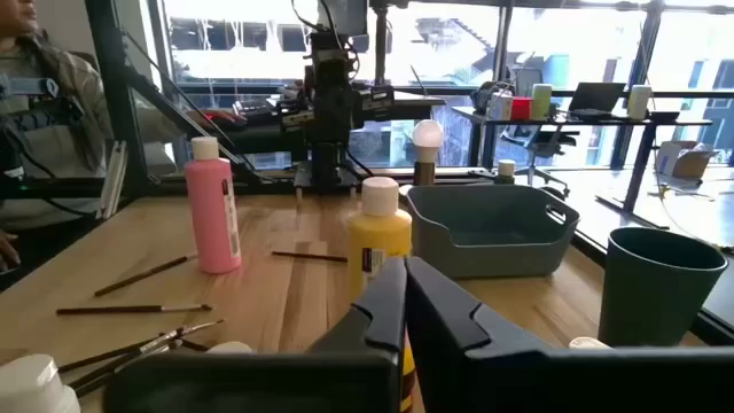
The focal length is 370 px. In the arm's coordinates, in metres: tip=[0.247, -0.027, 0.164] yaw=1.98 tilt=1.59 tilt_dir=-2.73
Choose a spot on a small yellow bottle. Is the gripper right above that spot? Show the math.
Small yellow bottle: pixel (381, 234)
Going straight down, the gripper lands: below the image
Offset right in the image ≈ -0.005 m
Offset up in the image ≈ 0.147 m
Image right, in the arm's axes = (cos(yaw), sin(yaw)) = (cos(1.98), sin(1.98)) = (-0.398, 0.917)
Image up, in the arm's axes = (-sin(yaw), cos(yaw)) = (-0.917, -0.398)
Move = offset right · image right + offset up · image up = -0.005 · (-0.398, 0.917) + 0.147 · (-0.917, -0.398) = (-0.133, -0.063) m
New position = tip + move = (0.247, -0.027) + (-0.133, -0.063) = (0.114, -0.090) m
Length of the move = √((-0.133)² + (-0.063)²) = 0.147 m
Lined up (within 0.02 m)? 0.147 ≥ 0.02, so no
